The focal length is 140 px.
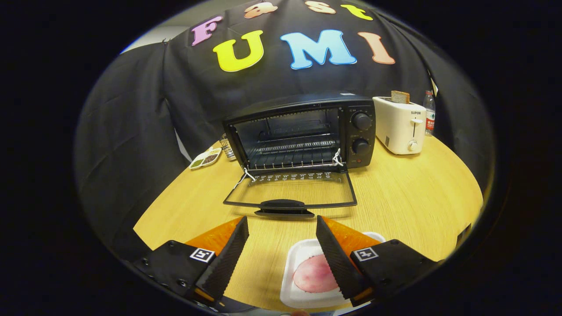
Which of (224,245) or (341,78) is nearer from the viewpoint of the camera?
(224,245)

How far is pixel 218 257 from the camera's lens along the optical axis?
0.214 ft

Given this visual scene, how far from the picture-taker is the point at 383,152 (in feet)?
1.156

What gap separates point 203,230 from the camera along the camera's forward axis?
250 millimetres

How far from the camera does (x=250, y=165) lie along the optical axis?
35.9 cm

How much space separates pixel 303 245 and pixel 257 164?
0.242m

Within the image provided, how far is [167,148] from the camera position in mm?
712

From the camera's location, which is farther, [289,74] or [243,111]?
[289,74]

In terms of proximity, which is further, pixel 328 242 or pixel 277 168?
pixel 277 168

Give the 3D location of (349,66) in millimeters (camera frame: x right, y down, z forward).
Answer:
(330, -569, 515)

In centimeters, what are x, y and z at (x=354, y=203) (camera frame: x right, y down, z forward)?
(10.6, 6.9, 19.2)

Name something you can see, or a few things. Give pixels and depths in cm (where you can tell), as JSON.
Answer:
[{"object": "food", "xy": [312, 274]}, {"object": "toaster oven", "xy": [303, 131], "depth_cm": 48.8}, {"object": "table", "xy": [417, 202]}]

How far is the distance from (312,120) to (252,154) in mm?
259

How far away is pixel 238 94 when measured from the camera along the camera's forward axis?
0.695 m

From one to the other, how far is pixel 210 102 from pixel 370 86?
0.929 metres

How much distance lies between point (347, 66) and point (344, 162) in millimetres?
631

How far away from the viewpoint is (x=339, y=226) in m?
0.116

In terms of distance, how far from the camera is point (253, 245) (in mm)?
208
